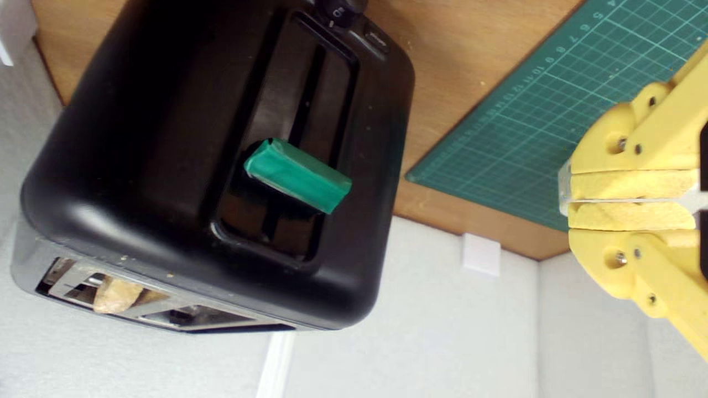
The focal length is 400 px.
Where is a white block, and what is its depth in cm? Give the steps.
Position in the image: (480, 247)
Opposite edges: (462, 249), (499, 259)
Size in the image = sqrt((499 - 462)^2 + (259 - 249)^2) = 38 px
Actual size ≈ 7.3 cm
Depth = focal length * actual size / size in the image = 400 * 7.3 / 38 = 76.8 cm
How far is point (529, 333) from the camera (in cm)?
72.1
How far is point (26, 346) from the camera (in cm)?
50.5
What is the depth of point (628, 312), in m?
0.582
